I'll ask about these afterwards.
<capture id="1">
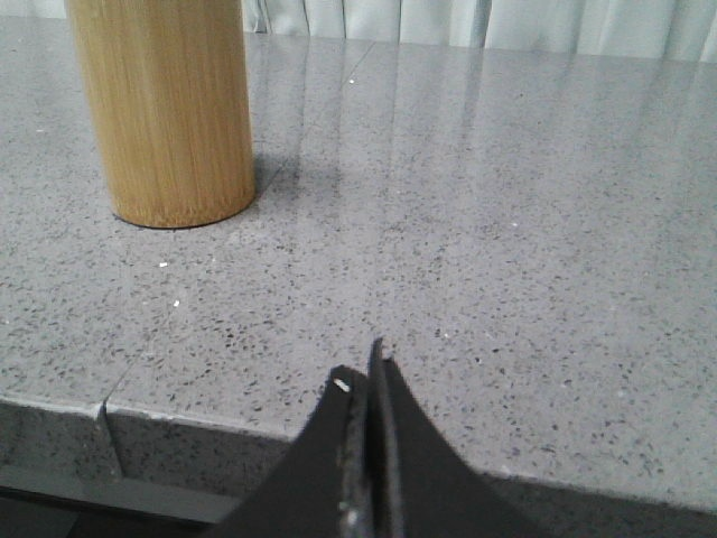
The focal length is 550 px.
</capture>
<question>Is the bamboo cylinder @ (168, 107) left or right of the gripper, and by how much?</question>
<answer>Left by 0.092 meters</answer>
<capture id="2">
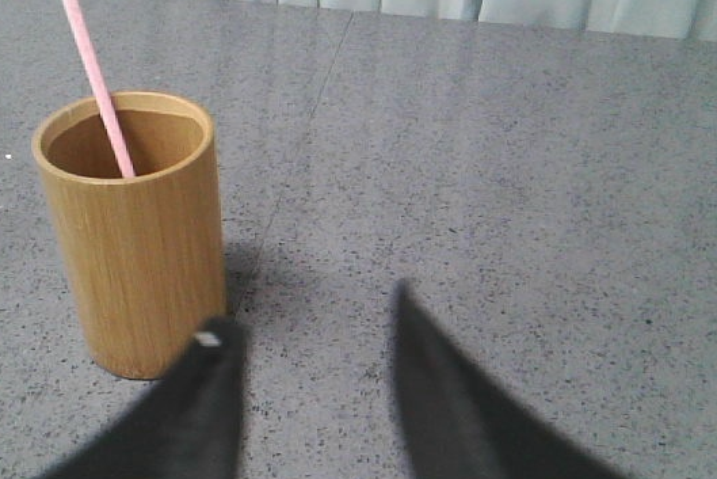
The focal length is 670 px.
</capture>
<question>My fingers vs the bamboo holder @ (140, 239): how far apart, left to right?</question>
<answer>Left by 0.077 meters</answer>
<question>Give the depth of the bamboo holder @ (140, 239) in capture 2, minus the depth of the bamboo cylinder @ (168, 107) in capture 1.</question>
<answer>0.041 meters</answer>
